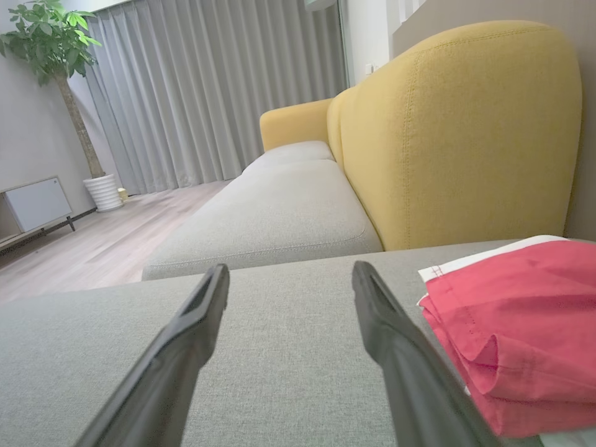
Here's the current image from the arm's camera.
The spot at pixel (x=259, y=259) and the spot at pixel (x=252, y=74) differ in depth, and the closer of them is the spot at pixel (x=259, y=259).
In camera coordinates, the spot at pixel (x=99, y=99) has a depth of 3.67 metres.
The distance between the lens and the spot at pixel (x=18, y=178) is 2.54 metres.
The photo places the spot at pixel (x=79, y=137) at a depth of 3.17 metres.
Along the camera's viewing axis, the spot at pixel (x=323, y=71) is 3.55 metres out.
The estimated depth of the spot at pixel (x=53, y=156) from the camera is 2.94 metres.
